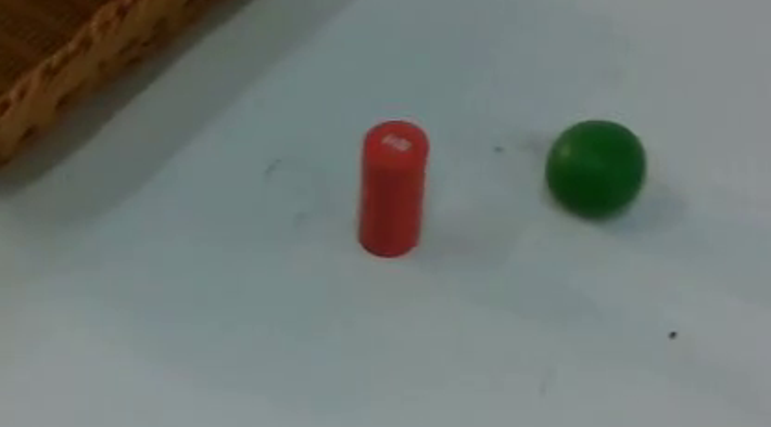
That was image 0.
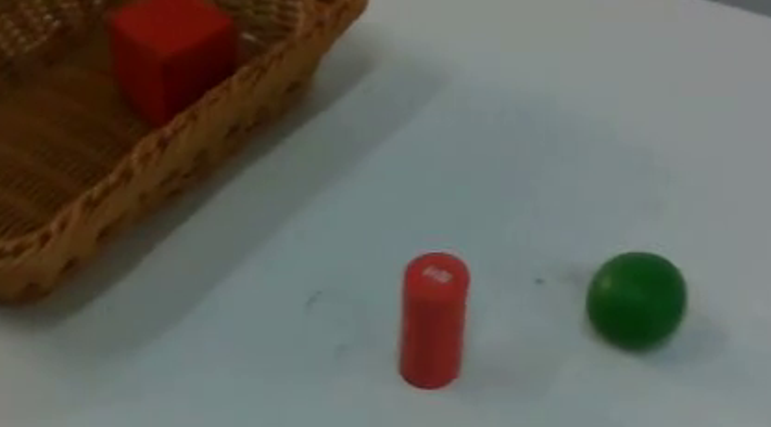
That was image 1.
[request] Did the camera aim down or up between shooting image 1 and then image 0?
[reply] Down
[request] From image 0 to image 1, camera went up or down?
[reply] Up
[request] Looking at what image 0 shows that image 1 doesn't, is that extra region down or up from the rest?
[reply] Down
